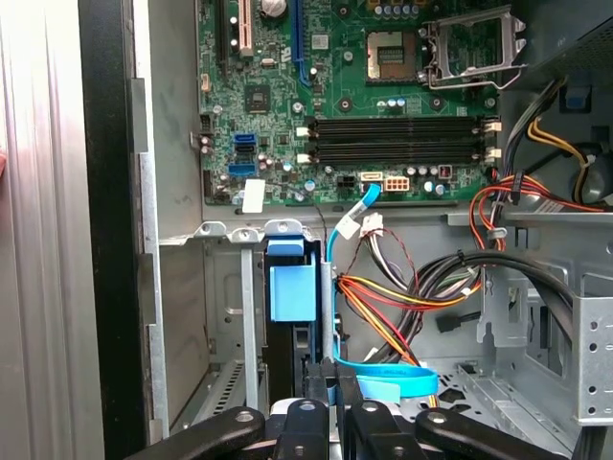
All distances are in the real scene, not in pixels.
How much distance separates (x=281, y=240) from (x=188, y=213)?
135 millimetres

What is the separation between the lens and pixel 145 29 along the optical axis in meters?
0.163

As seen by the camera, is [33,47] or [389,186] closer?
[389,186]

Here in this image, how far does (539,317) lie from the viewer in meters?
0.321

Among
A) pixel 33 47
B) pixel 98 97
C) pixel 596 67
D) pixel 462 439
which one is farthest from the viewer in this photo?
pixel 33 47

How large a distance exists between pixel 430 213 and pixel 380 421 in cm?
24.9

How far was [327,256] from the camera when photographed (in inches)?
10.28

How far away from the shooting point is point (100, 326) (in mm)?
162

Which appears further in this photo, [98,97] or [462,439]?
[98,97]

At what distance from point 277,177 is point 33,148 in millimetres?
222

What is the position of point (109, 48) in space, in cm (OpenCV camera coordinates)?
(-8.2, -7.8, 15.5)

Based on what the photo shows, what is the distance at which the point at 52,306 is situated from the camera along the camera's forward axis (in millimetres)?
342

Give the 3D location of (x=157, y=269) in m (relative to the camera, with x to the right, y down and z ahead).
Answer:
(-0.066, 0.015, 0.168)

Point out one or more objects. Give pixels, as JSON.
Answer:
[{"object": "blue flat cable", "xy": [388, 377]}]

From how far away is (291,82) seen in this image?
30.9 centimetres

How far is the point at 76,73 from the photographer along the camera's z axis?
0.329 metres

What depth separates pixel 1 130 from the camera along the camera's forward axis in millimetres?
332

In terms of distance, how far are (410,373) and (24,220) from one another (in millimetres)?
348
